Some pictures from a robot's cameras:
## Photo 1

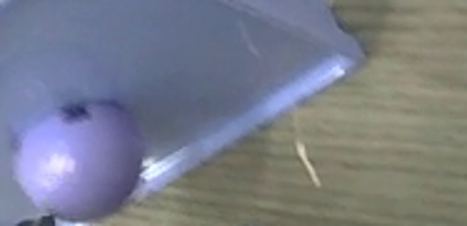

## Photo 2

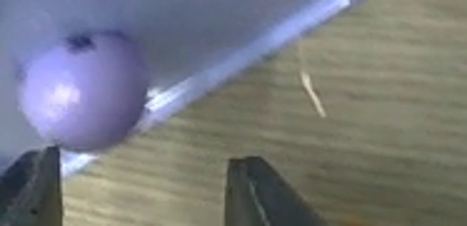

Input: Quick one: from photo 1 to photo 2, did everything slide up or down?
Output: Up
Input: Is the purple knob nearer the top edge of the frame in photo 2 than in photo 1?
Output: Yes
